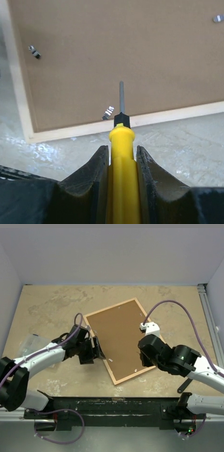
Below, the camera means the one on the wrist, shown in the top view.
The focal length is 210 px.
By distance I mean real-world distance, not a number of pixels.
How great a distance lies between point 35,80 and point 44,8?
10.1cm

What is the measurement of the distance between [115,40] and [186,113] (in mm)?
146

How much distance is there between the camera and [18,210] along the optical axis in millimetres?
32

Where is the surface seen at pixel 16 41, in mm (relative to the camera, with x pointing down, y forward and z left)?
(-101, 308, 135)

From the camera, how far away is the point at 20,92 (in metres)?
0.318

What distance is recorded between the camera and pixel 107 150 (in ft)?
0.431

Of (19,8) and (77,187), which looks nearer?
(77,187)

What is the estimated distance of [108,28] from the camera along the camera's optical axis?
0.293m

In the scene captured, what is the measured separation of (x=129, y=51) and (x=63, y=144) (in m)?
0.168

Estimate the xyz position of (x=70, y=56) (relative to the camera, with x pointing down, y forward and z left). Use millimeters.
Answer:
(-77, 301, 57)

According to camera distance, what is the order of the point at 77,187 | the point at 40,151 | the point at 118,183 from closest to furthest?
the point at 77,187 → the point at 118,183 → the point at 40,151

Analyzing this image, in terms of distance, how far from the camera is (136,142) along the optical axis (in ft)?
1.030

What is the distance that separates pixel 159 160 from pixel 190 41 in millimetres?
179

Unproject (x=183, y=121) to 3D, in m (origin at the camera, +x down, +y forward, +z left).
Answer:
(0.014, 0.306, -0.107)

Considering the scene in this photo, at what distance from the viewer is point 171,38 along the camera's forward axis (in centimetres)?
28.7

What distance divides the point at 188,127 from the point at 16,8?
0.303 meters

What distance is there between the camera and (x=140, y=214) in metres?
0.101

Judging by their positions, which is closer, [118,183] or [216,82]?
[118,183]

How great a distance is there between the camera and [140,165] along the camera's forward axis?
10.5 cm

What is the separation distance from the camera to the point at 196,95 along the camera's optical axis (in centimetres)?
29.3

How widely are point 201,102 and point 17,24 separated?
286mm

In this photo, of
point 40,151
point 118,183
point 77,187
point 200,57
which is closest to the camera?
point 77,187

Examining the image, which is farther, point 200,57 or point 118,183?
point 200,57
